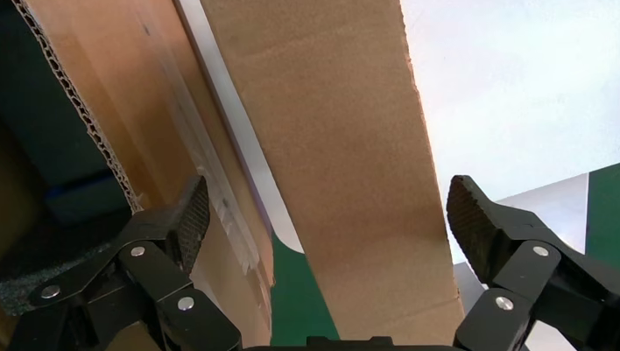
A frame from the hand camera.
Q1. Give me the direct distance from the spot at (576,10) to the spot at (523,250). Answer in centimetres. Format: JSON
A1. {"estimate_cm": 36.4}

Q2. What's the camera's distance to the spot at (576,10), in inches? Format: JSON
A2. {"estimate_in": 14.2}

